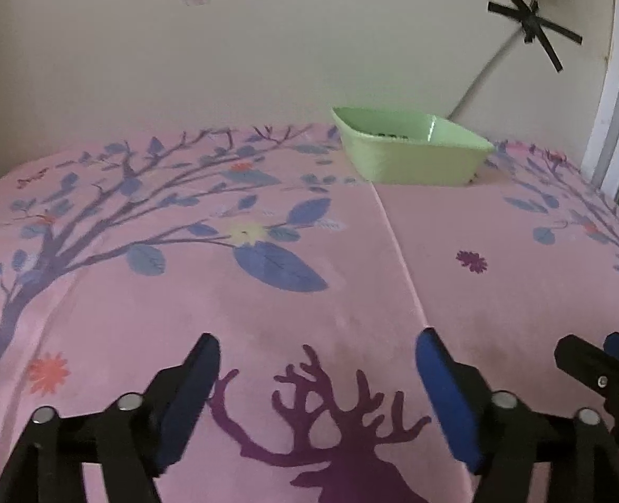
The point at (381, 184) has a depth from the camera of 32.7 centimeters.
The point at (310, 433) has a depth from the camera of 12.9 centimeters.
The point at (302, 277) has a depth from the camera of 21.0 centimeters.
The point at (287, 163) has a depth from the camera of 36.9 centimeters.
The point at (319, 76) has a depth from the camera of 40.8 centimeters.
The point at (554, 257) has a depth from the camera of 23.6 centimeters.
